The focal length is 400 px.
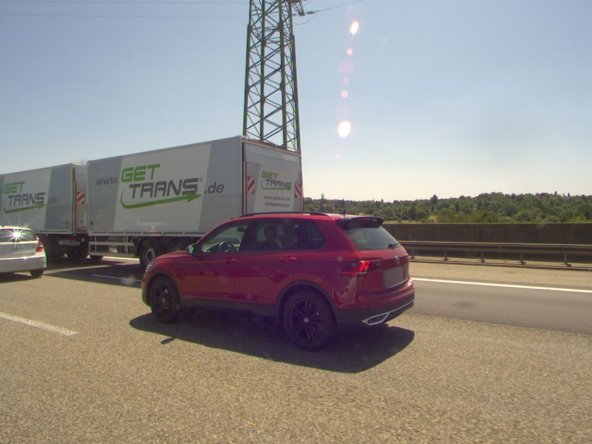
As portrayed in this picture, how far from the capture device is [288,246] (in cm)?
508

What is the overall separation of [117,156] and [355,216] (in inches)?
412

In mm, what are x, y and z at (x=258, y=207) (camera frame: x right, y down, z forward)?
(-976, -385, 10645)

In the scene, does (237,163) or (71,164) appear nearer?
(237,163)

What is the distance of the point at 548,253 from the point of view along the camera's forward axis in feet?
41.1

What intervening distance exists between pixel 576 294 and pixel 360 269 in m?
6.46

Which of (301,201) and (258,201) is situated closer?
(258,201)

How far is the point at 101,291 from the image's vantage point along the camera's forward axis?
9.41 metres

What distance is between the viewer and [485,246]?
44.9 ft

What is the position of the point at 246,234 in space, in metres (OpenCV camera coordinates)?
(-0.67, 0.16, 5.49)

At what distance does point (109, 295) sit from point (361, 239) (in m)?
6.47

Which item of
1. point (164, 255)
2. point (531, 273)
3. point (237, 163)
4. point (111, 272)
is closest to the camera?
point (164, 255)

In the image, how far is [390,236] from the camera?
5228mm

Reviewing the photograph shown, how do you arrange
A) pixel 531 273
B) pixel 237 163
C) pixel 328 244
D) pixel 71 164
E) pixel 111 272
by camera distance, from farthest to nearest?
pixel 71 164 → pixel 111 272 → pixel 531 273 → pixel 237 163 → pixel 328 244

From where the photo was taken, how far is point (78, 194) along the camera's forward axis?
15213mm

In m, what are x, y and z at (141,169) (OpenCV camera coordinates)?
(-4.75, -1.56, 12.68)

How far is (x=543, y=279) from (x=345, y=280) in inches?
338

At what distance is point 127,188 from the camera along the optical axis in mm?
13138

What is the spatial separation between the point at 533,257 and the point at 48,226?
18.5 meters

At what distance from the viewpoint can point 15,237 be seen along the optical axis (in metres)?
11.7

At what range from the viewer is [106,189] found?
1383cm

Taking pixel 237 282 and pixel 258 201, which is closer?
pixel 237 282

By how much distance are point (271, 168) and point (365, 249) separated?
7049mm
